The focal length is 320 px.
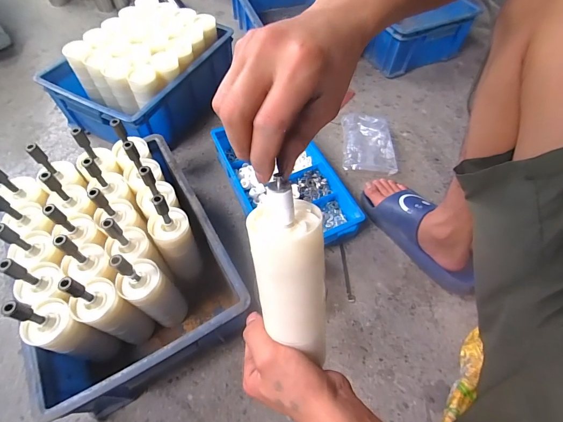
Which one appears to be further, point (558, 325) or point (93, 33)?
point (93, 33)

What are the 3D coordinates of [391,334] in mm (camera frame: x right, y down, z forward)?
(202, 225, 592)

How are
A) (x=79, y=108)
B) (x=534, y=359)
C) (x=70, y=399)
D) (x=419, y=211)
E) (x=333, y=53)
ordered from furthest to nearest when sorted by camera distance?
(x=79, y=108) > (x=419, y=211) > (x=70, y=399) > (x=534, y=359) > (x=333, y=53)

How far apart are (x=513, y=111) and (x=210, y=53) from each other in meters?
0.674

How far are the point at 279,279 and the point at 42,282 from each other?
1.314ft

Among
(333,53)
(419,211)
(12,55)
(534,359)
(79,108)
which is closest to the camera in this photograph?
(333,53)

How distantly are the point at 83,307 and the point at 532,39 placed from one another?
604 millimetres

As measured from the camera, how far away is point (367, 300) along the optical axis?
626 millimetres

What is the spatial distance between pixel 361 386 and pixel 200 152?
61.5 cm

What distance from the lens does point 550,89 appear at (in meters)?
0.316

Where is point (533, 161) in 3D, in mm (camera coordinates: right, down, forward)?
(273, -53, 351)

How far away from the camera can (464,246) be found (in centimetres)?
59.5

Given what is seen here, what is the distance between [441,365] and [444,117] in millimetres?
667

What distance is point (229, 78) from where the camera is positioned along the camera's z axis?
0.718 feet

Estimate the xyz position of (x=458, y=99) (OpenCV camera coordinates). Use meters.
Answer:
(0.526, -0.333, 0.964)

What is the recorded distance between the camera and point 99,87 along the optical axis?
2.536 feet

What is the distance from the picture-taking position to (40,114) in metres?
0.891

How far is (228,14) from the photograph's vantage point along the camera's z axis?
1.173 m

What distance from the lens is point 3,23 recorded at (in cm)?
111.0

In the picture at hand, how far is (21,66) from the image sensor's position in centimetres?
99.4

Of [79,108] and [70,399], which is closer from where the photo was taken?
[70,399]

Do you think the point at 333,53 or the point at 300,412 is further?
the point at 300,412

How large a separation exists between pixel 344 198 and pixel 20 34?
1220 millimetres
